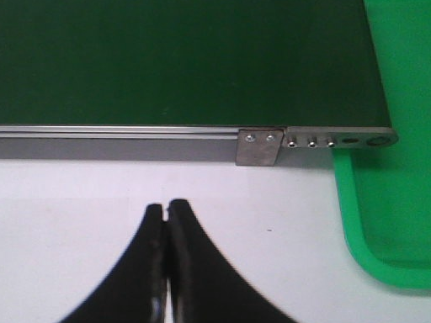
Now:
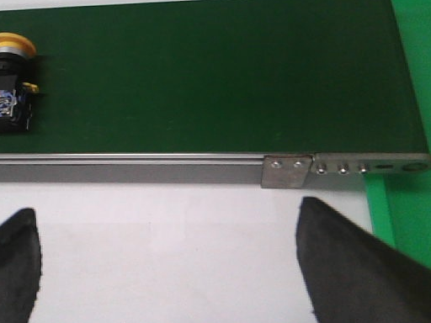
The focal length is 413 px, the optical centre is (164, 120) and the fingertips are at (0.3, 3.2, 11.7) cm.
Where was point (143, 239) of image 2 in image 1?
[121, 213]
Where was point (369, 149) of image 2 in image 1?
[336, 123]
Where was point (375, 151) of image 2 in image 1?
[341, 125]
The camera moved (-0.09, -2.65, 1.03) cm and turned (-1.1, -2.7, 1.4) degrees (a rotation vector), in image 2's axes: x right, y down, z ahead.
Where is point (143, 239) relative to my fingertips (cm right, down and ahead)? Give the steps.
Match in image 1: (121, 213)
Lens distortion: small
Without the rotation = (121, 213) rotated by (1.1, 2.7, -1.4) degrees = (143, 205)
Shift in y = 205 - 239 = -34 px
Pixels from centre = 205 - 120 = 85 px
Depth = (focal length × move down - pixels from centre × move ahead) / shift = (413 × (-2.65) - 85 × 1.03) / (-34) = (-1094.45 - 87.55) / (-34) = -1182 / (-34) = 34.8 cm
Right of the camera = (x - centre x) × depth / focal length = (143 - 164) × 34.8 / 413 = -1.8 cm
Down from the camera = (y - centre y) × depth / focal length = (239 - 120) × 34.8 / 413 = 10.0 cm
Offset = (right, down, depth) - fingertips = (-1.8, 10.0, 34.8) - (0.3, 3.2, 11.7) = (-2.1, 6.8, 23.1) cm
Between the fingers? no
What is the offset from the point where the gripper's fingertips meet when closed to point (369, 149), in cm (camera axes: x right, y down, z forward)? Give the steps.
Match in image 1: (336, 123)
Lens distortion: small
Without the rotation = (336, 123) rotated by (1.1, 2.7, -1.4) degrees = (359, 111)
Shift in y = 111 - 149 = -38 px
Pixels from centre = 111 - 120 = -9 px
Depth = (focal length × move down - pixels from centre × move ahead) / shift = (413 × (-2.65) - (-9) × 1.03) / (-38) = (-1094.45 - (-9.27)) / (-38) = -1085.18 / (-38) = 28.6 cm
Right of the camera ≈ 14.0 cm
Down from the camera ≈ 2.0 cm
Offset = (right, down, depth) - fingertips = (14.0, 2.0, 28.6) - (0.3, 3.2, 11.7) = (13.7, -1.2, 16.9) cm
Between the fingers? no
